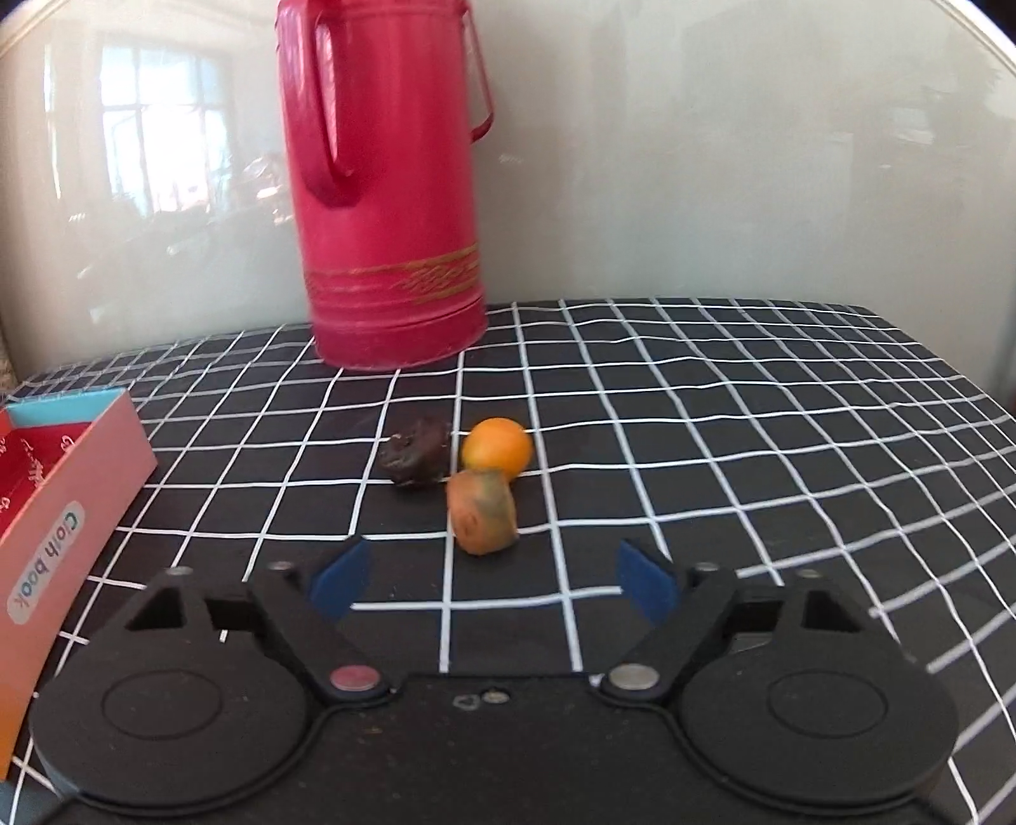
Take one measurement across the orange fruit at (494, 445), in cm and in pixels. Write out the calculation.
Real size ≈ 3.2 cm
Endpoints: (465, 437), (531, 457)
Size in the image = √((531 - 465)² + (457 - 437)²) = 69 px
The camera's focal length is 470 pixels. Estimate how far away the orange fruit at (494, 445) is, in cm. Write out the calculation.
Depth = focal length × real size / size in the image = 470 × 3.2 / 69 = 21.8 cm
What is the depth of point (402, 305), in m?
0.313
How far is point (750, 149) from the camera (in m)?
0.368
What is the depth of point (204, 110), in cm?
31.9
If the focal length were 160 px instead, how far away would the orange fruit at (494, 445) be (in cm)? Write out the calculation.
Depth = focal length × real size / size in the image = 160 × 3.2 / 69 = 7.4 cm
